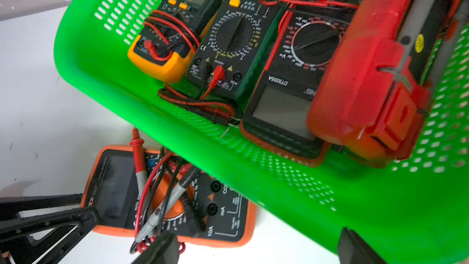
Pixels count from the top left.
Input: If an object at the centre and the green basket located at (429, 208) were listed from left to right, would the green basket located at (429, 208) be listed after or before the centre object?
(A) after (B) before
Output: (A) after
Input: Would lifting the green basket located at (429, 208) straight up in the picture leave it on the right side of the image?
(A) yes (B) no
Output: (A) yes
